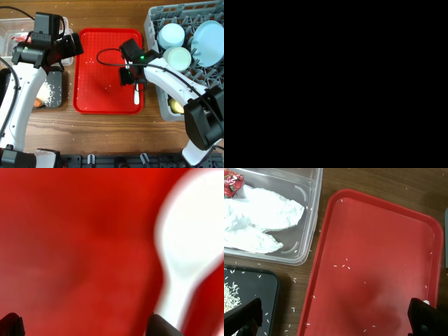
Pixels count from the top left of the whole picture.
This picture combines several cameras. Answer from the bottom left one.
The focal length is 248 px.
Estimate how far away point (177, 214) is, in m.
0.124
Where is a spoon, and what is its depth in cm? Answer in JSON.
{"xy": [198, 219], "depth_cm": 12.1}
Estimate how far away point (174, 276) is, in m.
0.130
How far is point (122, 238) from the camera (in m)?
0.135
